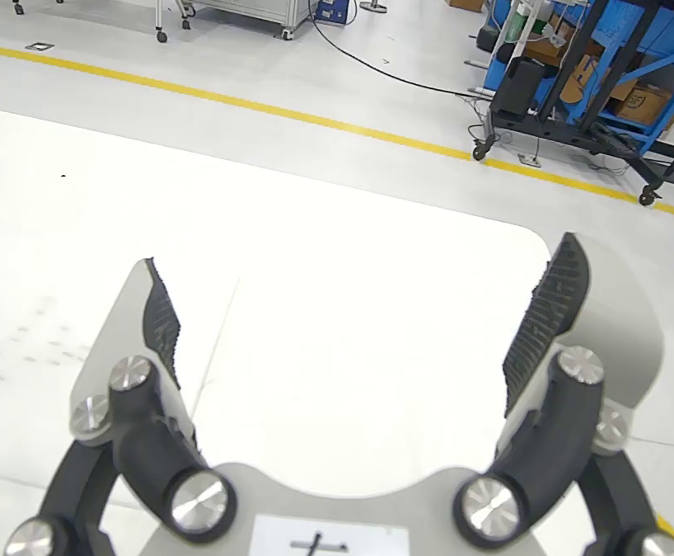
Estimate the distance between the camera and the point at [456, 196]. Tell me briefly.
Looks like 1.77 metres.
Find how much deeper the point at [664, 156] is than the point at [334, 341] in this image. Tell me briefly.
Around 2.05 metres deeper.
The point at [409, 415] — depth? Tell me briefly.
Close to 0.32 metres.
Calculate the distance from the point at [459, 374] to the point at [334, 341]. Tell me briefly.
Around 0.11 metres.
